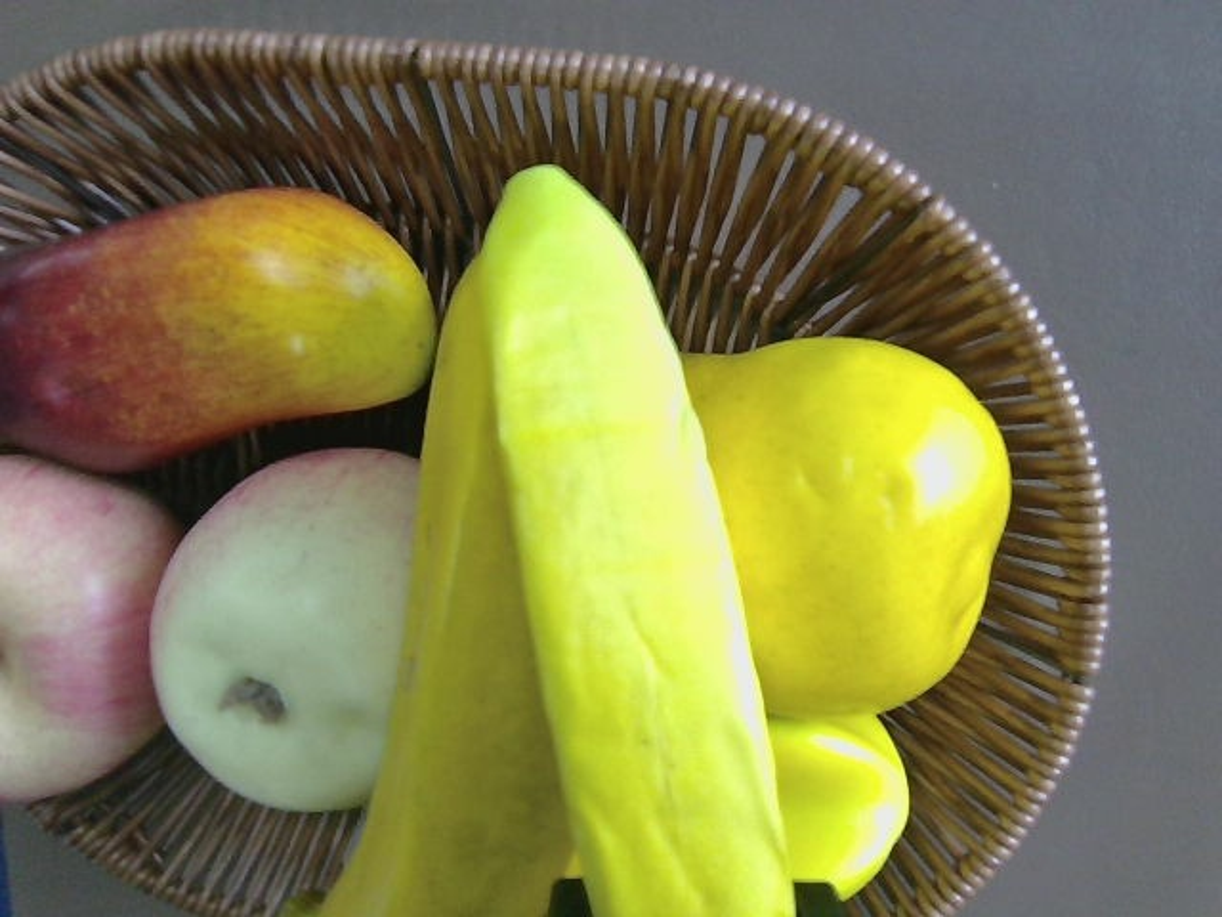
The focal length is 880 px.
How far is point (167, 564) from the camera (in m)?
0.215
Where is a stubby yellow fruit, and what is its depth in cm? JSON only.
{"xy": [860, 463], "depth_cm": 15.4}
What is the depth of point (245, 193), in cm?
19.5
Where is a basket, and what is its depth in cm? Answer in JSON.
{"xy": [774, 224], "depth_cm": 19.5}
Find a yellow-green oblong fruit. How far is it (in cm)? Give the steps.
Pixel: (652, 688)
Opposite edges: (521, 570), (724, 529)
Size in the image = sqrt((724 - 521)^2 + (570 - 529)^2) = 207 px
True size: about 2.8 cm
Distance = focal length * true size / size in the image = 880 * 2.8 / 207 = 11.9 cm
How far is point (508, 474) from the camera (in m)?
0.120
